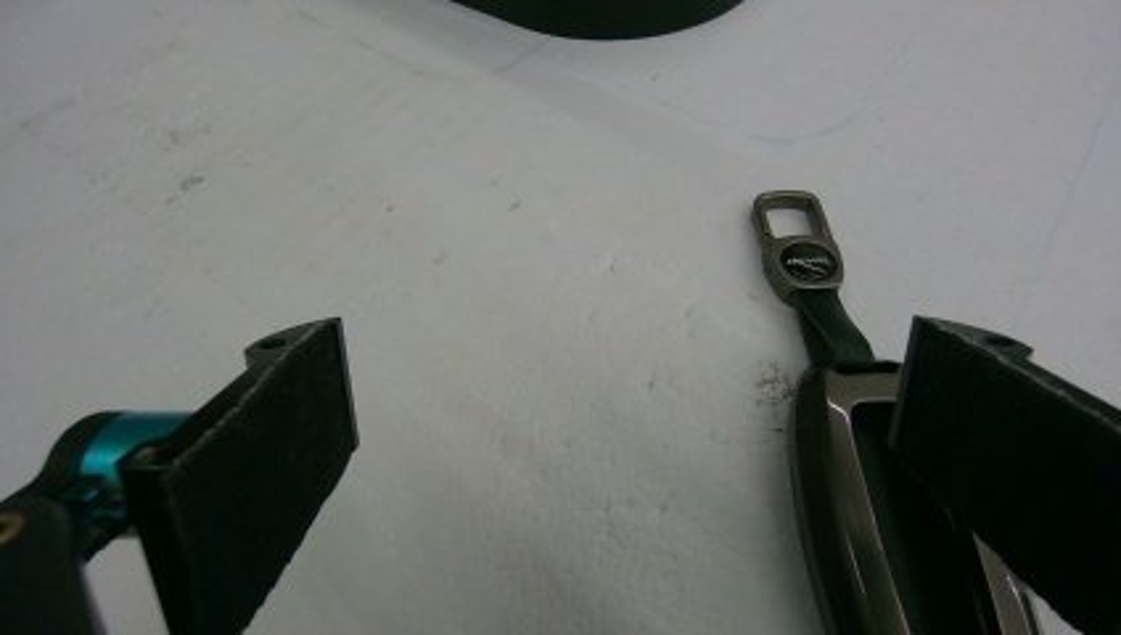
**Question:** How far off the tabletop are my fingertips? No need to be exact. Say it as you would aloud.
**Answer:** Two inches

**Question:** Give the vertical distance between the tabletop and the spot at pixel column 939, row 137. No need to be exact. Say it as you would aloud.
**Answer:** Zero inches

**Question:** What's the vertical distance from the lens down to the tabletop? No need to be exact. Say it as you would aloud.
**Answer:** Six inches

